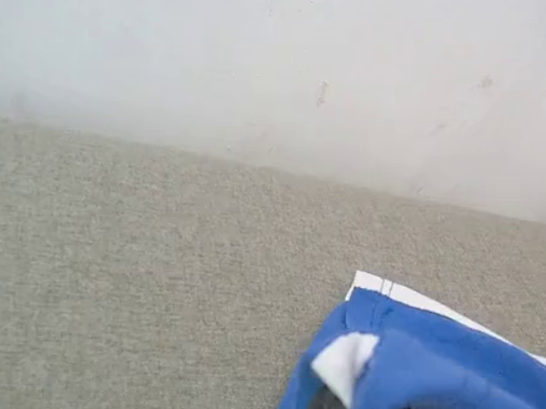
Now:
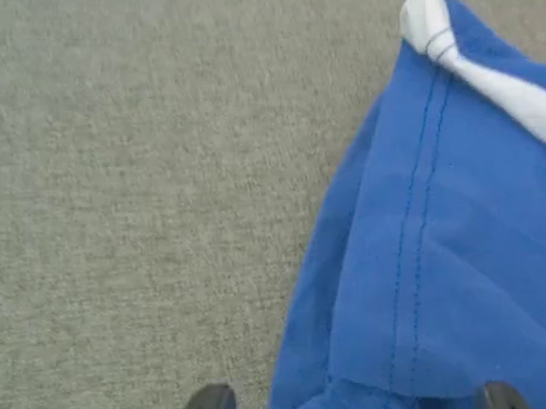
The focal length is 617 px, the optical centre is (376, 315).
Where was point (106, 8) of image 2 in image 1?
[156, 220]
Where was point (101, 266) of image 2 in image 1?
[138, 391]
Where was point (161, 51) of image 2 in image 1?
[192, 255]
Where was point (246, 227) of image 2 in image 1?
[241, 380]
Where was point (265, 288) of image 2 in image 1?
out of view
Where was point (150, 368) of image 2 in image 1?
out of view
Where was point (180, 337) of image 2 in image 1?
out of view
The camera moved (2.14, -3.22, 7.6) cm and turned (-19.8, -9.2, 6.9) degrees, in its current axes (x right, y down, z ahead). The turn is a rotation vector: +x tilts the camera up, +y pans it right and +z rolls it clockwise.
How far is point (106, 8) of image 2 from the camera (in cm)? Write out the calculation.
Match in image 1: (156, 220)
Lens distortion: too large to triangulate
Estimated depth ~ 21.2 cm
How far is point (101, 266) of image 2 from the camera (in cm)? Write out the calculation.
Match in image 1: (138, 391)
Lens distortion: small
Without the rotation = (138, 391) rotated by (19.8, 9.2, -6.9) degrees = (242, 198)
Disparity in x = 242 - 101 = 141 px
Pixels from centre = 242 - 376 = -134 px
Depth = (focal length * move right - pixels from centre * move ahead) / disparity = (617 * 2.14 - (-134) * 7.6) / 141 = (1320.38 - (-1018.4)) / 141 = 2338.78 / 141 = 16.6 cm
